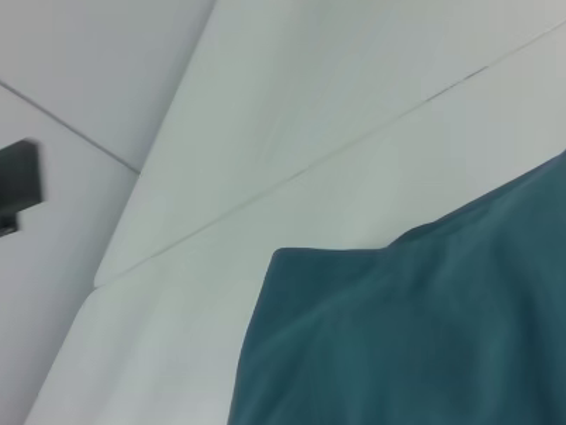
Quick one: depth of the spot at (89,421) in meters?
0.755m
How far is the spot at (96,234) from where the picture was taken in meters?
1.093m
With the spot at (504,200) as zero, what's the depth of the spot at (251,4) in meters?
0.695m
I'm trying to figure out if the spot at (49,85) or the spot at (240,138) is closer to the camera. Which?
The spot at (240,138)
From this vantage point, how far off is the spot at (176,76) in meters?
1.208m
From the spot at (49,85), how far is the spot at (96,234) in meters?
0.201m
